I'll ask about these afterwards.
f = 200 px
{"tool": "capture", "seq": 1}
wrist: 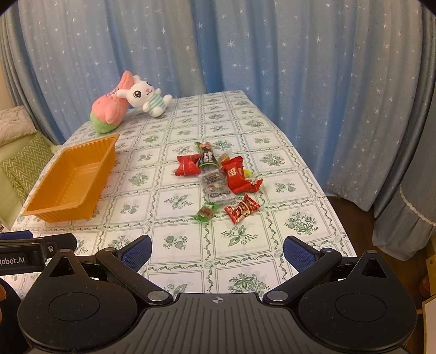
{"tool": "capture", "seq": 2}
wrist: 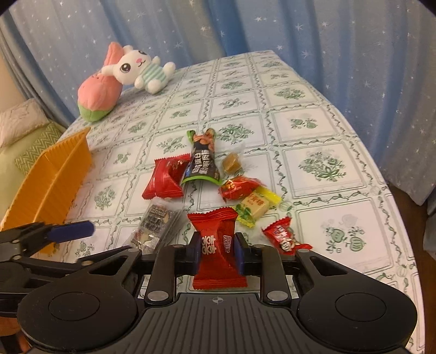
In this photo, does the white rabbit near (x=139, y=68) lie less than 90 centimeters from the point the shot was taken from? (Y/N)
Y
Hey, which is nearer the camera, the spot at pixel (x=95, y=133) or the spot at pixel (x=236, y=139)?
The spot at pixel (x=236, y=139)
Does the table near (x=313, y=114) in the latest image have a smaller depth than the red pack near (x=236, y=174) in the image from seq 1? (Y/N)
Y
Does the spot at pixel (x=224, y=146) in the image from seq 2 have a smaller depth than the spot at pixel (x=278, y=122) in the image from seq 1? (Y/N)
Y
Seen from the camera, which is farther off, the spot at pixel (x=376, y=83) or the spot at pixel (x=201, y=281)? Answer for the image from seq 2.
The spot at pixel (x=376, y=83)
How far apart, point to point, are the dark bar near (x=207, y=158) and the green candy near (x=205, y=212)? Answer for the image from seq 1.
Approx. 16 centimeters
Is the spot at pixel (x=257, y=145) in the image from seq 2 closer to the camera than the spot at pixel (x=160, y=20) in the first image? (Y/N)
Y
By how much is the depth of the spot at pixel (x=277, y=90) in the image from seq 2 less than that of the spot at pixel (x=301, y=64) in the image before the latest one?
40 centimeters
